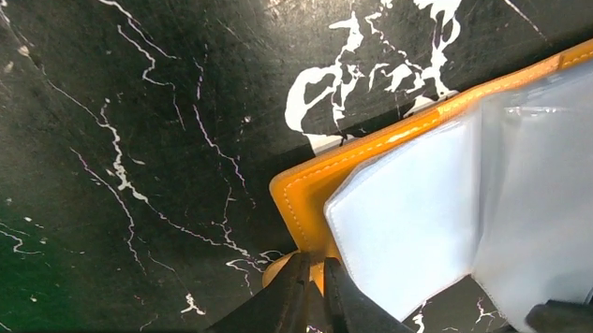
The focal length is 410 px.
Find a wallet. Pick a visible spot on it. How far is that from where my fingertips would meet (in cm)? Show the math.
Where the fingertips would meet: at (314, 264), depth ≈ 14.9 cm
Wallet: at (550, 161), depth ≈ 13.5 cm
Ahead = object depth - fingertip depth = 13.5 - 14.9 = -1.4 cm
Right of the fingertips ≈ 8.0 cm
Down from the fingertips ≈ -3.6 cm
Distance = √(ahead² + right² + down²) = √((-1.4)² + 8.0² + (-3.6)²) = 8.9 cm
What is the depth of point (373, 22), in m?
0.106
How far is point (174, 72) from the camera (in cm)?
10.1
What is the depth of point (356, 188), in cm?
12.6
